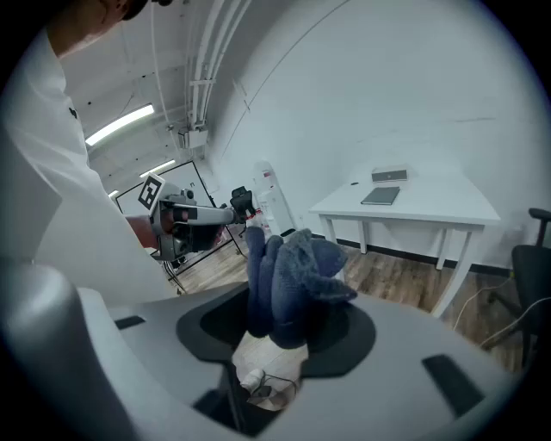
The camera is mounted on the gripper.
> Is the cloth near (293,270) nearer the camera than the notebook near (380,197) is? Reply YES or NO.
YES
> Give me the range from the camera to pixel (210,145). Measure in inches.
133.2 inches
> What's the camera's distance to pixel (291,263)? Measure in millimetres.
83 millimetres
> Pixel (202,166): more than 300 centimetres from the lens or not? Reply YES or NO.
YES
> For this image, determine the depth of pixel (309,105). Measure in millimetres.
966 millimetres
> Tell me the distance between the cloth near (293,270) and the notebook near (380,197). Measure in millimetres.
685 millimetres
